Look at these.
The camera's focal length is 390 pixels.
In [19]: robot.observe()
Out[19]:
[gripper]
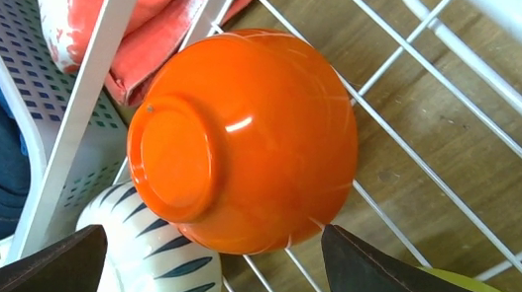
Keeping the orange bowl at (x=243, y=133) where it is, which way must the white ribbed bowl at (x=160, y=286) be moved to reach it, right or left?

right

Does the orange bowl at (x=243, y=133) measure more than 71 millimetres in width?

yes

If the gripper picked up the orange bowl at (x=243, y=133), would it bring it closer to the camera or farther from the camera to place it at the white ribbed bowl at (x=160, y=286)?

farther

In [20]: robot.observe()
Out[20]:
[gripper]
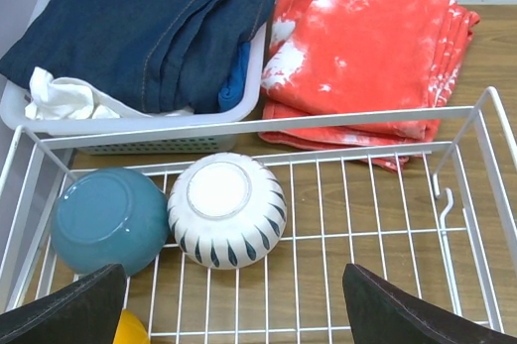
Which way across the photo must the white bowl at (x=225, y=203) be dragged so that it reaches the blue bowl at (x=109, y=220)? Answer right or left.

left

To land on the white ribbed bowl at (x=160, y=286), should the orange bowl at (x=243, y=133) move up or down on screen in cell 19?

down

